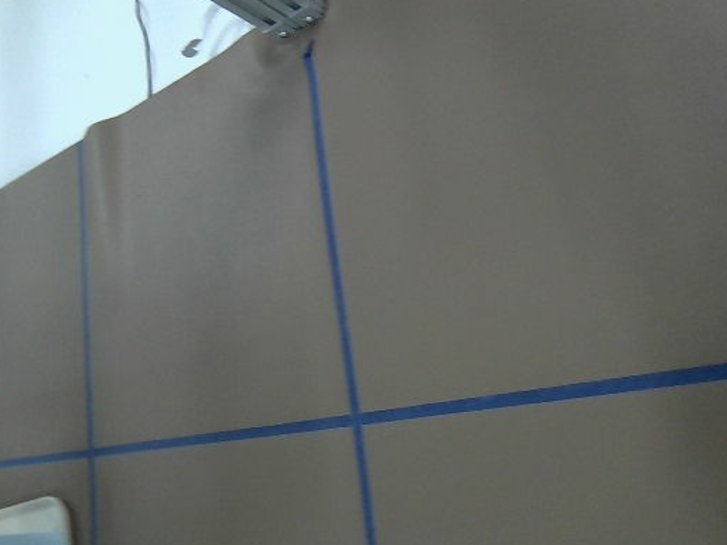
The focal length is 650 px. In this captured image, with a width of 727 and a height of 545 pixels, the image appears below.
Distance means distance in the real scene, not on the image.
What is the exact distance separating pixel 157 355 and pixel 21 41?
0.916 m

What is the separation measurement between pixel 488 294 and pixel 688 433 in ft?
0.538

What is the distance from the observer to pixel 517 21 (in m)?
0.498

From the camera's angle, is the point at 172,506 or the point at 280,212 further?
the point at 172,506

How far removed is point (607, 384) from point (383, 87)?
316 millimetres

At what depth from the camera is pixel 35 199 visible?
0.976m

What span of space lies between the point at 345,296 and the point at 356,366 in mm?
63

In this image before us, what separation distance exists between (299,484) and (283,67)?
1.336ft

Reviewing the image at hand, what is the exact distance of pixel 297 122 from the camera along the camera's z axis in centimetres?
64.0

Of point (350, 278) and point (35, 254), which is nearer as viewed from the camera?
point (350, 278)

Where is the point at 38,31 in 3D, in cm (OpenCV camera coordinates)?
(-63.1, -46.8, 126.6)

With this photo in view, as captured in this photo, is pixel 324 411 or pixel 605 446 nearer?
pixel 605 446

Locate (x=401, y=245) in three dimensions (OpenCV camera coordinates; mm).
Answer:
(32, -22, 545)

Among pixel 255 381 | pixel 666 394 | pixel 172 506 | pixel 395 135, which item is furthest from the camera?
pixel 172 506

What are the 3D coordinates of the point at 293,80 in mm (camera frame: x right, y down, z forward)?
(-70, -192, 650)

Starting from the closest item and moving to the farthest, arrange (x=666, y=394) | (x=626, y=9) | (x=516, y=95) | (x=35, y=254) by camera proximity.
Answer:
(x=666, y=394) → (x=626, y=9) → (x=516, y=95) → (x=35, y=254)

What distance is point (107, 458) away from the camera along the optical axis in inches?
30.94

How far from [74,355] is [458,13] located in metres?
0.647

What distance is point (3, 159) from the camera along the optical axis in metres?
1.307

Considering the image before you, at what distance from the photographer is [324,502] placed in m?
0.567

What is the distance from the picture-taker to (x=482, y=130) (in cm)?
50.7

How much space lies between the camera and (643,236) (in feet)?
1.386

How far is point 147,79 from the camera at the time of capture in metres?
1.008
